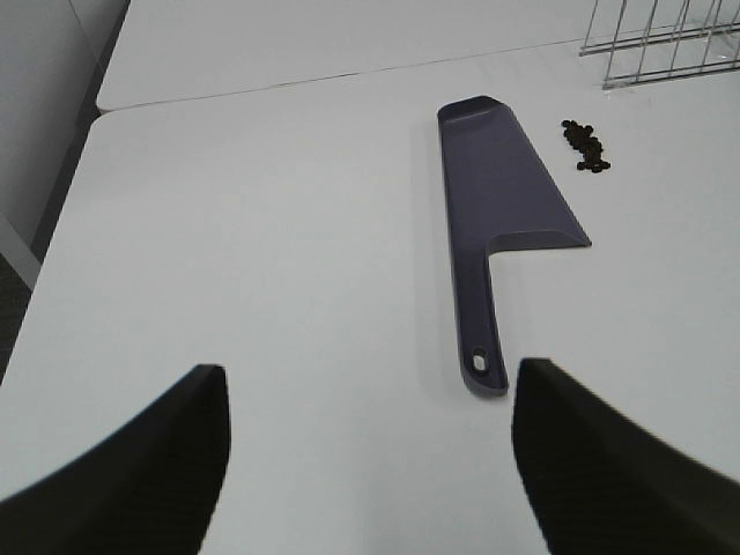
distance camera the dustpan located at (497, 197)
About 49.6cm.

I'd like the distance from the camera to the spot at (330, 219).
I'd estimate 50.2cm.

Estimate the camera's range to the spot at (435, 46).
I'd say 66.6cm.

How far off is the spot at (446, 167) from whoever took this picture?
52.5cm from the camera.

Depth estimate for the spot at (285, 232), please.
It's about 49.6cm away.

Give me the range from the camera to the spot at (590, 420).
The depth is 9.1cm.

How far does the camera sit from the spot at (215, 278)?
47.0cm.

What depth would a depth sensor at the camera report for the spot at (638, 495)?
About 7.2cm from the camera.

